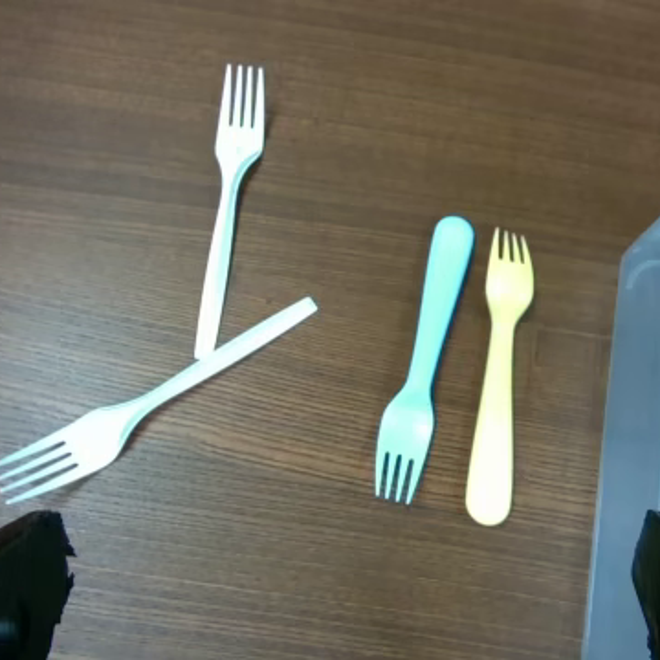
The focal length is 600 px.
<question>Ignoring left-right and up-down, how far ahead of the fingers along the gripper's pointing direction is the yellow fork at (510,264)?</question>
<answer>around 24 cm</answer>
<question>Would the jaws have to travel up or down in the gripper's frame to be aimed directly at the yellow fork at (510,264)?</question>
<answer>down</answer>
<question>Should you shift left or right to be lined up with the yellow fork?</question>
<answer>right</answer>
